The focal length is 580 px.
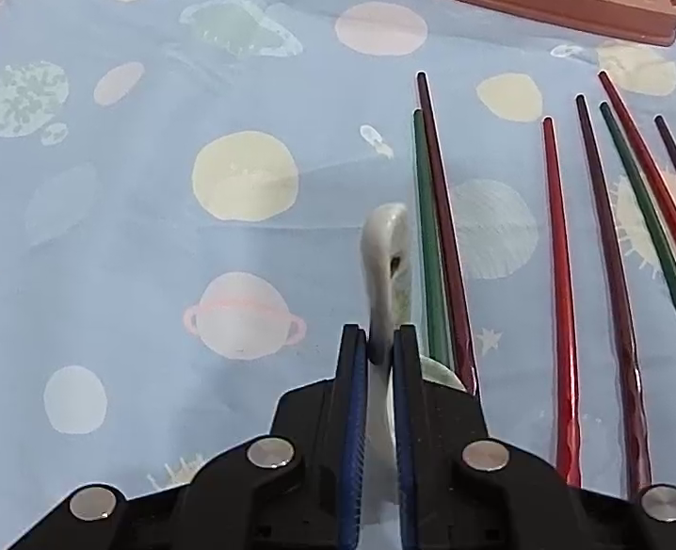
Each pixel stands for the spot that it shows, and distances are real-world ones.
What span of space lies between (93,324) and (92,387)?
2.5cm

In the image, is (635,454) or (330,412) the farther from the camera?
(635,454)

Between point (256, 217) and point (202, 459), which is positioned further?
point (256, 217)

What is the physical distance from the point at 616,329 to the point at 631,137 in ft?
0.37

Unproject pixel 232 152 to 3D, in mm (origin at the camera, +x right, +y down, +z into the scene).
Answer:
(-47, -53, 246)

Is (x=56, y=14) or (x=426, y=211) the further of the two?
(x=56, y=14)

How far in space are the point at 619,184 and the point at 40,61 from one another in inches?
12.00

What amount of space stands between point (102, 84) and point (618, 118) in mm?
269

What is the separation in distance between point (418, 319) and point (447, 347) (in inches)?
0.60

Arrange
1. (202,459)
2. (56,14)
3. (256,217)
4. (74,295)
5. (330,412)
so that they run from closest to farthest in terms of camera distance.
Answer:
(330,412) → (202,459) → (74,295) → (256,217) → (56,14)

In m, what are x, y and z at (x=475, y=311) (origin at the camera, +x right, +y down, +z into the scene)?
(0.053, 0.015, 0.219)

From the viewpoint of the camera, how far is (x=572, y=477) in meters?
0.19

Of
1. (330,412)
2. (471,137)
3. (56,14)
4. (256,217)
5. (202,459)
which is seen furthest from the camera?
(56,14)

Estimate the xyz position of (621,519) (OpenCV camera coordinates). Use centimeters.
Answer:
(3.7, 3.4, 6.7)

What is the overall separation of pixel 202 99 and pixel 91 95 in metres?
0.06

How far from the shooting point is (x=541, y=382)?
0.21m

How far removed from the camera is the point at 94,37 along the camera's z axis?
0.902ft

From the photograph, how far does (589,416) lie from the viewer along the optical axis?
0.20m

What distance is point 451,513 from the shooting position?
0.233ft

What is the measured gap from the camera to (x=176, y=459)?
186 millimetres

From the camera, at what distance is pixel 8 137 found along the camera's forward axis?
0.795 ft

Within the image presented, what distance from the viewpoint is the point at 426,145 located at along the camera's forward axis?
10.03 inches

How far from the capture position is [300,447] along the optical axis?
8.3 centimetres
